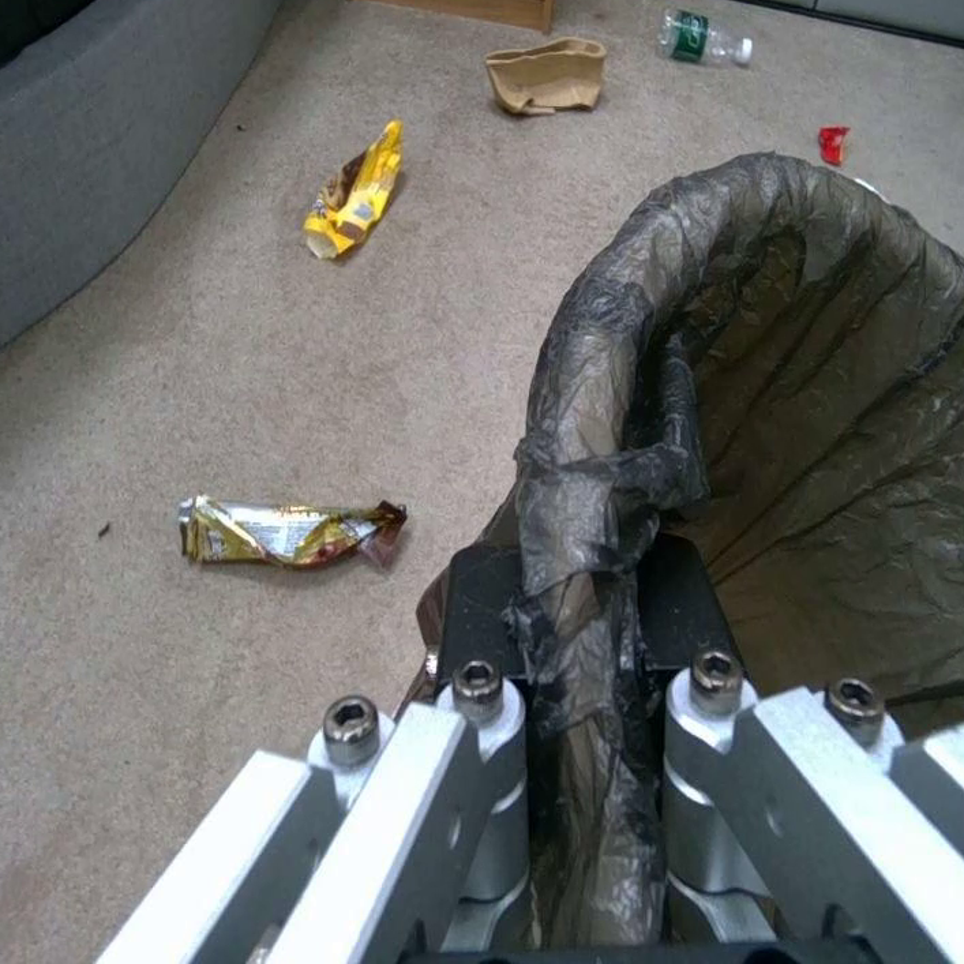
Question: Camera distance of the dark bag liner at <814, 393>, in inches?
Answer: 8 in

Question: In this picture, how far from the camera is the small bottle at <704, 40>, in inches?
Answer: 46 in

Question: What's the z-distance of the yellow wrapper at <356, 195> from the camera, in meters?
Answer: 0.83 m

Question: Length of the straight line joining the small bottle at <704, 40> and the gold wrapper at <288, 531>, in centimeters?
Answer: 102 cm

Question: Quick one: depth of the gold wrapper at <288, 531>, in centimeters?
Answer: 56 cm

